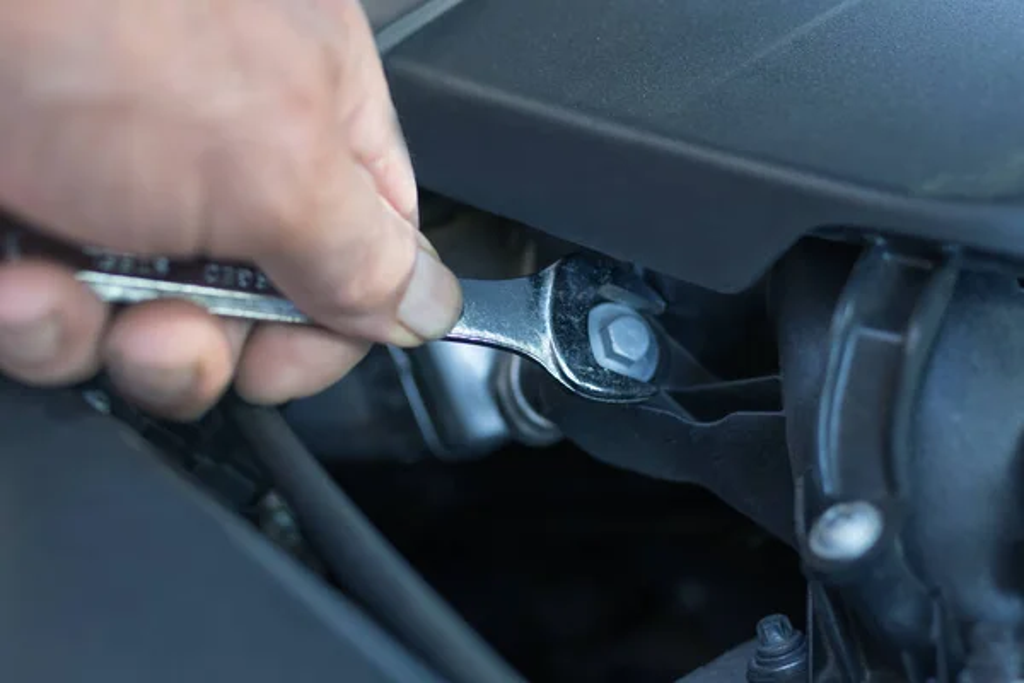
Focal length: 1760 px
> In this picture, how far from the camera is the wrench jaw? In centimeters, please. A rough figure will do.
30 cm
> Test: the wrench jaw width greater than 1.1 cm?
yes
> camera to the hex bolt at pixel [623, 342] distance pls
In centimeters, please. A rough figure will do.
30 cm
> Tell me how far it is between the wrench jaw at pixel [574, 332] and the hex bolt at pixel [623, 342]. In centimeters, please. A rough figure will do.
1 cm
